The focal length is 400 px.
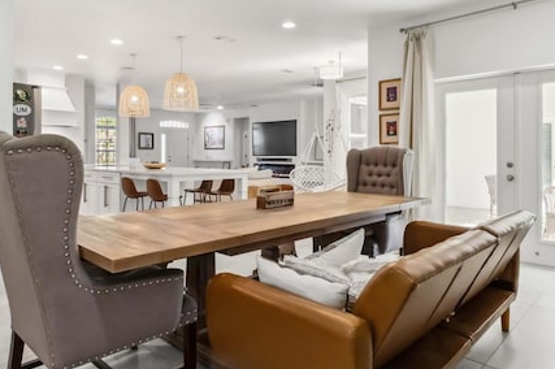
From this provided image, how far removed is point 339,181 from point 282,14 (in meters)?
2.32

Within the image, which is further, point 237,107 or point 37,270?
point 237,107

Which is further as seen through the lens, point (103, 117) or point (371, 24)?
point (103, 117)

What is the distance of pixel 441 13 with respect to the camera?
431 centimetres

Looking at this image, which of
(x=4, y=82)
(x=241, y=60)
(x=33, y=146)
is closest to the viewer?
(x=33, y=146)

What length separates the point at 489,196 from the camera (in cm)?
439

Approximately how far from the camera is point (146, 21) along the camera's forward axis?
14.3 ft

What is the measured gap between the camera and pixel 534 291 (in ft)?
10.9

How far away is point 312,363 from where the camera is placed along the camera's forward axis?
1275mm

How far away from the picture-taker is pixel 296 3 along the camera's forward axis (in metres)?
3.98

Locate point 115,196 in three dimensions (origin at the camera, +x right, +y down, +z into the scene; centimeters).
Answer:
(-247, 18, 589)

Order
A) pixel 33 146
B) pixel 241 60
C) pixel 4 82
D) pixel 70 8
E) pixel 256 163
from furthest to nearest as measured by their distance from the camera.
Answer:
pixel 256 163 → pixel 241 60 → pixel 70 8 → pixel 4 82 → pixel 33 146

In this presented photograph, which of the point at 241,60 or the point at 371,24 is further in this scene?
the point at 241,60

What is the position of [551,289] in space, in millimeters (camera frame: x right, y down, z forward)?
(2181, 829, 3378)

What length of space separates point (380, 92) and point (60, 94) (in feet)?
18.3

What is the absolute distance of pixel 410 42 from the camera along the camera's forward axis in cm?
446

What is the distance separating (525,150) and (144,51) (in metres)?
4.93

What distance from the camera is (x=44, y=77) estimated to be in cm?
684

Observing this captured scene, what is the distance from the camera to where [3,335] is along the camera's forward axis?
228cm

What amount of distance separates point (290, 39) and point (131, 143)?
786 cm

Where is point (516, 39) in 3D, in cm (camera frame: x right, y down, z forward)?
(223, -137, 385)

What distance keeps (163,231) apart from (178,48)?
4.43m

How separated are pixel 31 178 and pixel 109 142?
12.1 meters
